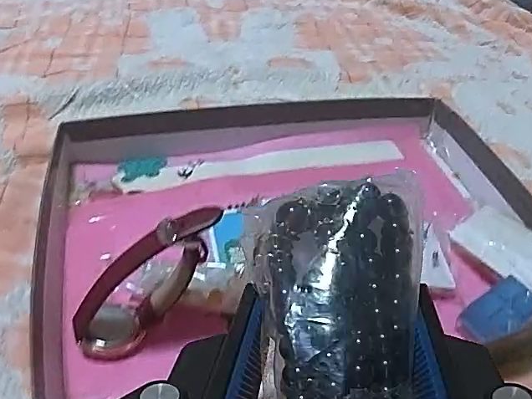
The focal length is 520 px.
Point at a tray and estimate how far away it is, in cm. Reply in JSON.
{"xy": [45, 248], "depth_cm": 24.9}
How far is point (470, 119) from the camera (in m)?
0.483
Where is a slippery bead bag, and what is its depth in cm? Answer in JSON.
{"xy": [342, 340], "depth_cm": 9.3}
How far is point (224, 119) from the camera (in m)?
0.374
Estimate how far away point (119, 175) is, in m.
0.344
